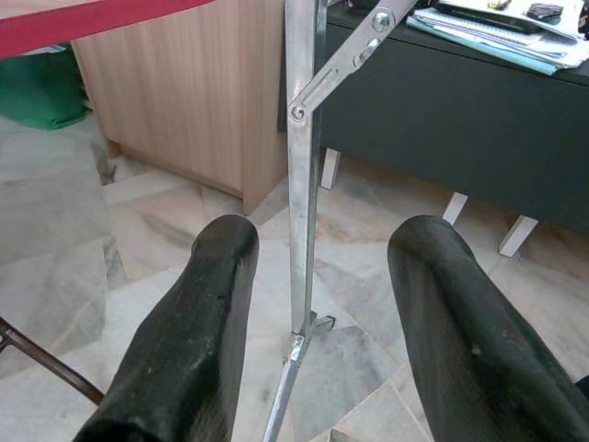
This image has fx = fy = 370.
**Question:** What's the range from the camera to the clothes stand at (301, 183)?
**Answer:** 11.4 in.

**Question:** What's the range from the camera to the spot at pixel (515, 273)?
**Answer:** 40.3 in.

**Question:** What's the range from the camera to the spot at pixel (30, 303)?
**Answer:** 32.8 in.

